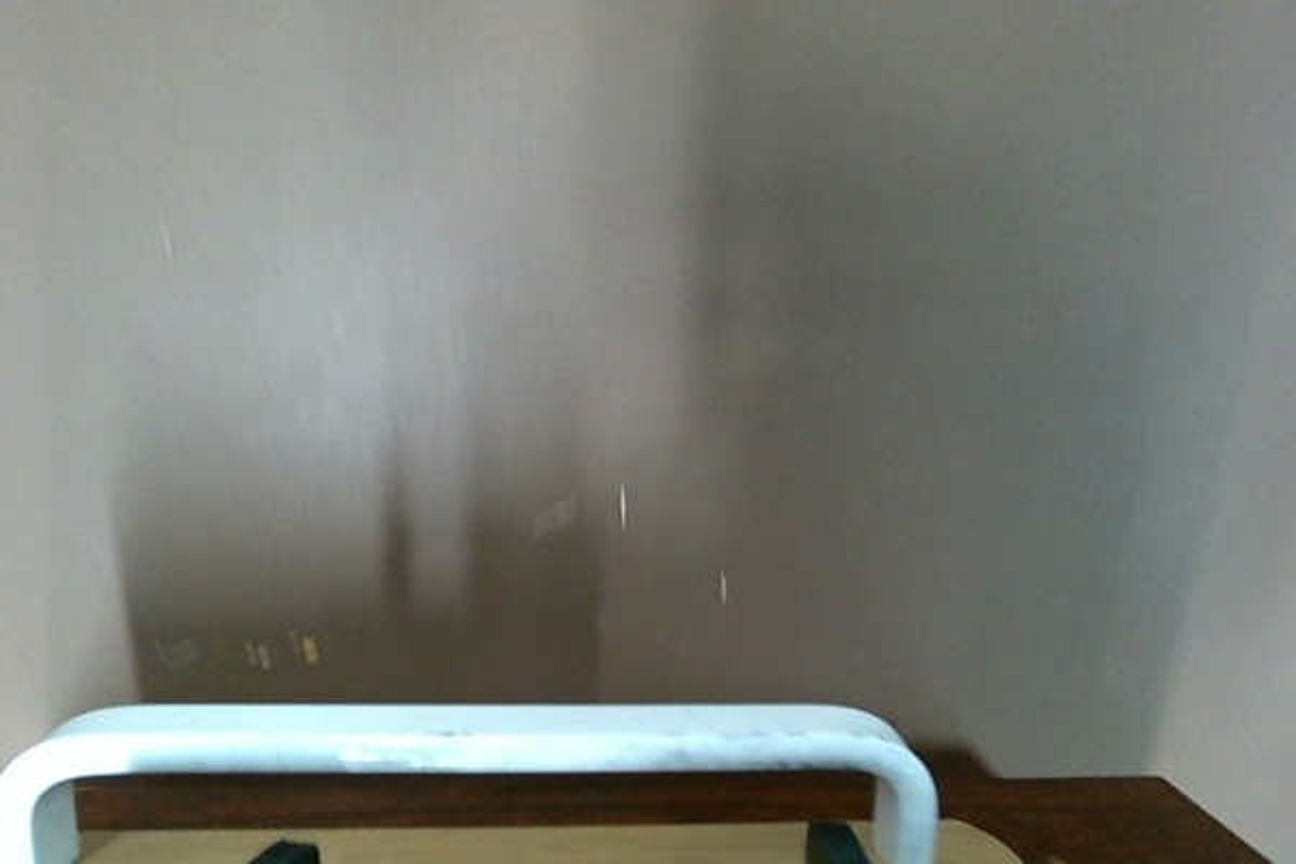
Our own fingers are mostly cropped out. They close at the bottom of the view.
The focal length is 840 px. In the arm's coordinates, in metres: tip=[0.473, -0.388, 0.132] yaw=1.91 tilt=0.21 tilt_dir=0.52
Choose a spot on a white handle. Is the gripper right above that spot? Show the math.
White handle: pixel (132, 739)
Spot straight below the gripper: (566, 589)
Offset right in the image ≈ -0.085 m
Offset up in the image ≈ 0.020 m (measured in the arm's xy plane; from this camera angle, the point appears below the landing spot)
Image right, in the arm's axes = (cos(yaw), sin(yaw)) = (cos(1.91), sin(1.91)) = (-0.333, 0.943)
Image up, in the arm's axes = (-sin(yaw), cos(yaw)) = (-0.943, -0.333)
Move = offset right × image right + offset up × image up = -0.085 × (-0.333, 0.943) + 0.020 × (-0.943, -0.333) = (0.009, -0.087) m
Target = tip + move = (0.473, -0.388) + (0.009, -0.087) = (0.482, -0.475) m
Distance to move = √(0.009² + (-0.087)²) = 0.087 m
Lined up (within 0.02 m)? 0.087 ≥ 0.02, so no
